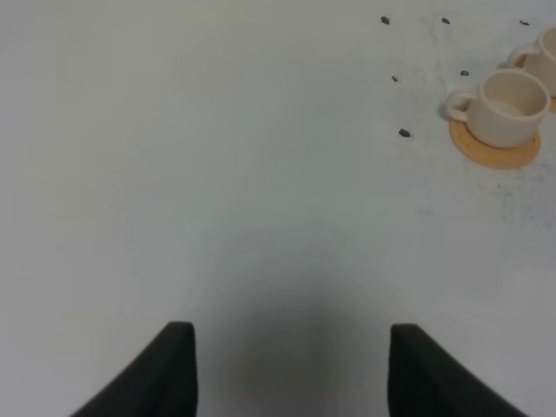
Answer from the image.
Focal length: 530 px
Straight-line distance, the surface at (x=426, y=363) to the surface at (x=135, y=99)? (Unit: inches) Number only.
15.2
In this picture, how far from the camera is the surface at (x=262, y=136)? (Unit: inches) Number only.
16.7
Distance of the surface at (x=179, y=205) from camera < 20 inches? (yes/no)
yes
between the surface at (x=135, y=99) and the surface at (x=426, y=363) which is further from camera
surface at (x=135, y=99)
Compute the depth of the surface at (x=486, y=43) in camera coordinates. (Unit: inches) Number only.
19.9
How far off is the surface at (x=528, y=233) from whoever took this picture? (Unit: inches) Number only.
15.5
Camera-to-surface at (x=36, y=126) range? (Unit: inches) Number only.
16.3
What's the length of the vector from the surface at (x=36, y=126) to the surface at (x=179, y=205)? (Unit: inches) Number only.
5.3
